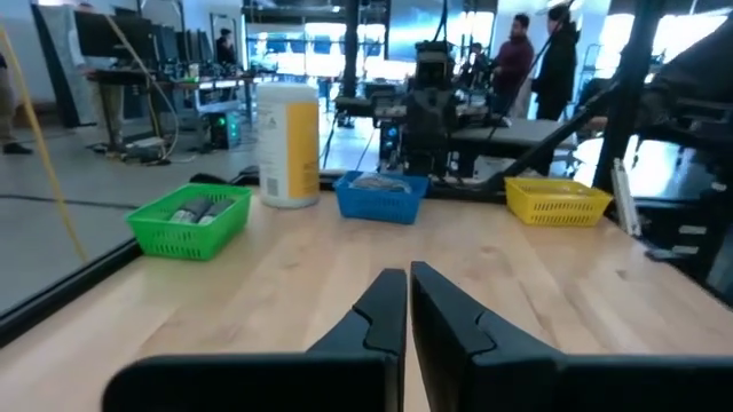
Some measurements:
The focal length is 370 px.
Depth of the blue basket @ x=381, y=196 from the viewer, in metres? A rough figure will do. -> Close to 0.60 m.
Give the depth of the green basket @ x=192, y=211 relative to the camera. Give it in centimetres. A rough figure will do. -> Maybe 53 cm.
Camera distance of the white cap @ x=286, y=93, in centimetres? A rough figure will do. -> Around 58 cm.
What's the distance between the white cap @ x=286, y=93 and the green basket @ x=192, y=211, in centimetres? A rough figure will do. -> roughly 23 cm
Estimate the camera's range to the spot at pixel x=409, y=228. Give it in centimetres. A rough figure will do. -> Looks like 59 cm.
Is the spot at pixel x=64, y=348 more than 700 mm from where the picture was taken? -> Nope
